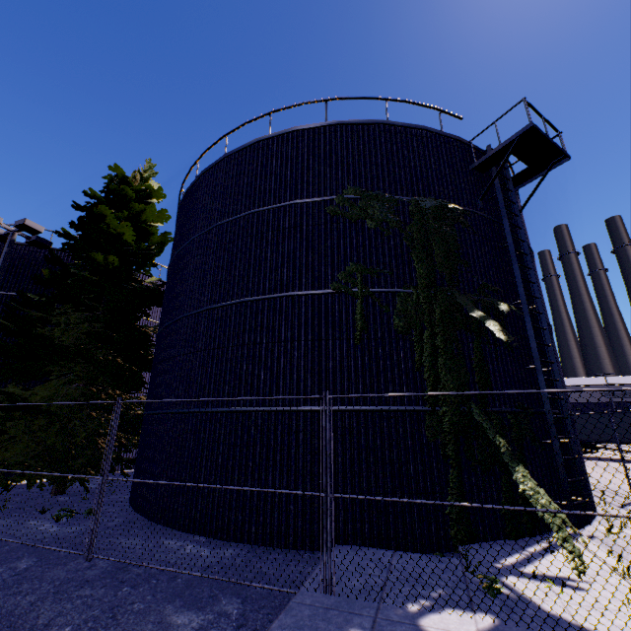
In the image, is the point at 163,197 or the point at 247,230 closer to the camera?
the point at 247,230

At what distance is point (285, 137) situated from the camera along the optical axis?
10898 millimetres

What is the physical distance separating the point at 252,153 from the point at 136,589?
1195cm

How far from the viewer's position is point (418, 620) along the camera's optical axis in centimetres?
417

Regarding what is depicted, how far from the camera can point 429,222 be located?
943 centimetres

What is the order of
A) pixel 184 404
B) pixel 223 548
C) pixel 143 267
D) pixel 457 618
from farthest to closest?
pixel 143 267 → pixel 184 404 → pixel 223 548 → pixel 457 618

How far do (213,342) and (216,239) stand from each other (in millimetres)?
3692

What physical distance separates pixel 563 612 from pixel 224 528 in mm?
6461

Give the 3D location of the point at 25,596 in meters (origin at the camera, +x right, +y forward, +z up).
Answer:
(-4.65, 5.05, -4.51)

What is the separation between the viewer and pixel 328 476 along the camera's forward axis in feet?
17.4

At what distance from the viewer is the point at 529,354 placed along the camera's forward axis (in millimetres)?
9359

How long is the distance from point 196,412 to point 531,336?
32.1 ft

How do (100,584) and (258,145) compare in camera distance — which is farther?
(258,145)

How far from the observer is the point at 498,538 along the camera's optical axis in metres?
7.05

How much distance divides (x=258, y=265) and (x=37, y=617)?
317 inches

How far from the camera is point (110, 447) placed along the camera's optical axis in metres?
6.96

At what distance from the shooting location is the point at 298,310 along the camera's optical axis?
868 cm

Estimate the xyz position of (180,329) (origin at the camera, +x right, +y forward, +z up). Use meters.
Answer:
(-4.52, 10.59, -0.48)

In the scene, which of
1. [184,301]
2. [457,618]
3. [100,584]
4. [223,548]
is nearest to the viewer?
[457,618]

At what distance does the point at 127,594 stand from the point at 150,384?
7.83m

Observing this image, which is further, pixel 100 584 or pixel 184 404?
pixel 184 404

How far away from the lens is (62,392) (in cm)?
1209

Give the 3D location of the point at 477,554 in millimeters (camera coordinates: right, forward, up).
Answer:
(3231, 6285, -4763)
